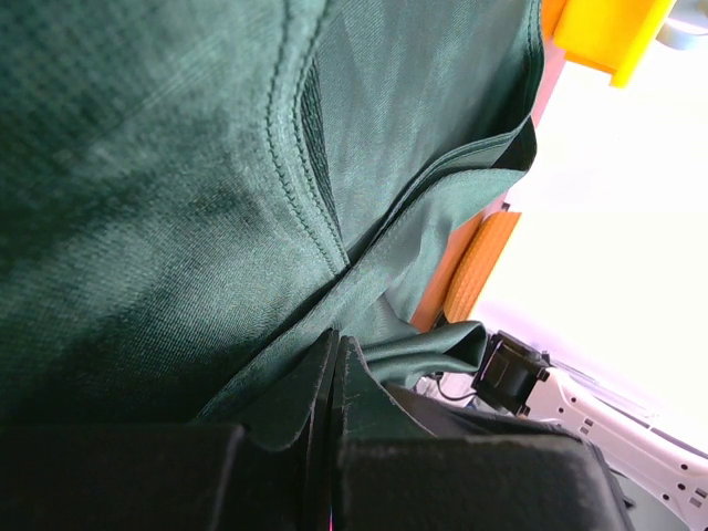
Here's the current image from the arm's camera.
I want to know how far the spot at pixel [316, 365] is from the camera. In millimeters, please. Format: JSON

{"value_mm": 109}

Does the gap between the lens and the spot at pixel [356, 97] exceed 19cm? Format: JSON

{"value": false}

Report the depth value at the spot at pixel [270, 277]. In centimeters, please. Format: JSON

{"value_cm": 9.8}

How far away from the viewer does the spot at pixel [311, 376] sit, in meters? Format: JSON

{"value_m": 0.101}

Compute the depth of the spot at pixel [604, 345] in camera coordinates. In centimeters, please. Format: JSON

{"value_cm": 80.5}

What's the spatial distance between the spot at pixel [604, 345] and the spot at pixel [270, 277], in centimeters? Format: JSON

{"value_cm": 86.6}

